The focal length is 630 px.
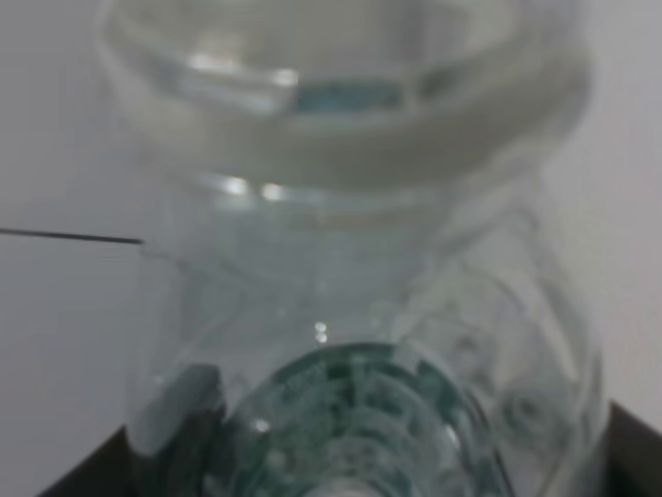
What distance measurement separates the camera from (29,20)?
1.074 ft

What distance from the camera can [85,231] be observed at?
1.115 ft

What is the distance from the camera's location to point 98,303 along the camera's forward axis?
34.2cm

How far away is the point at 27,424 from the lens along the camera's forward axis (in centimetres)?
34.7

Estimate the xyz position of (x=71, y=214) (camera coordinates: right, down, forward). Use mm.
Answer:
(-138, -16, 340)

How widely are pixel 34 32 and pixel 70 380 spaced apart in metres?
0.185

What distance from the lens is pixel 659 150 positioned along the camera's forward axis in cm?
23.4

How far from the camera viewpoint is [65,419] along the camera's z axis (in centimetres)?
34.6

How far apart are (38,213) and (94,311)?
6.1 centimetres

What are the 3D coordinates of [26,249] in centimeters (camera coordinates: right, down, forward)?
(-16.6, 0.2, 34.7)

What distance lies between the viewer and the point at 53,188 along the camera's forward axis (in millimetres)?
340

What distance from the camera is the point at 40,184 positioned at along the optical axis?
0.341 metres

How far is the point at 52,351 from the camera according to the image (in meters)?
0.347

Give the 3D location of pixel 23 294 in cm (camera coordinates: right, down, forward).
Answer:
(-16.8, 2.7, 34.8)
